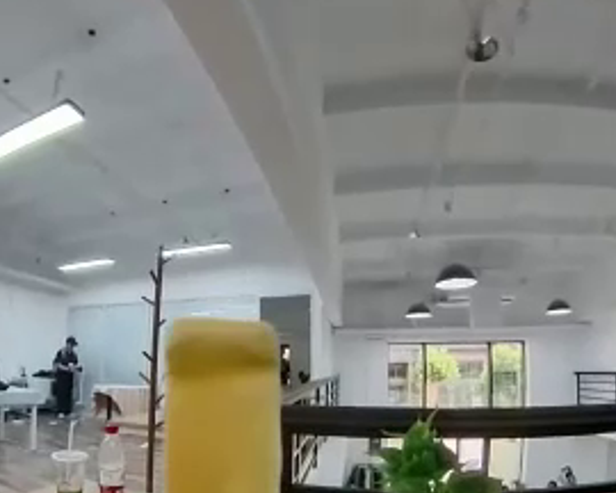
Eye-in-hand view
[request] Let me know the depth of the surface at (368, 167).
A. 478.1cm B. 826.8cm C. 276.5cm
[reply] A
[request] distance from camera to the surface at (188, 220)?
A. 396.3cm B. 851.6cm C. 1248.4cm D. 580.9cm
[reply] D
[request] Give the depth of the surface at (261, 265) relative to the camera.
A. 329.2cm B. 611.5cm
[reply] B
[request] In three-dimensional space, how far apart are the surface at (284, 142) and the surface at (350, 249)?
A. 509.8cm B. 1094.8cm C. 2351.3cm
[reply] A
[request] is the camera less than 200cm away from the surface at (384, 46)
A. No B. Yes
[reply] A
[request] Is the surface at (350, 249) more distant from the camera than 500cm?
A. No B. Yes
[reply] B
